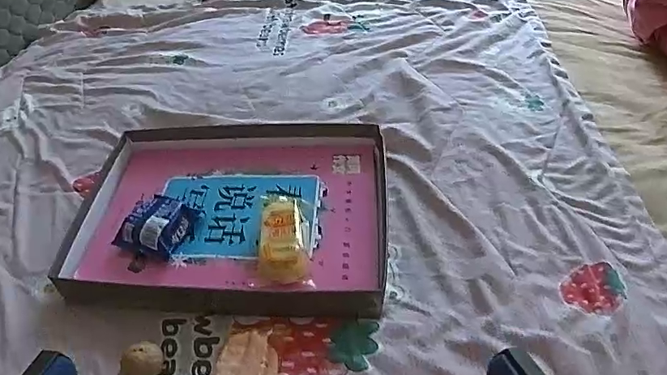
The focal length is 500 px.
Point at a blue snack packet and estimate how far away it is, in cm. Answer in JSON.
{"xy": [157, 223], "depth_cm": 45.7}
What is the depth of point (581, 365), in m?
0.322
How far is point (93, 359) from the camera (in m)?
0.387
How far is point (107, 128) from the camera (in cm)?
62.9
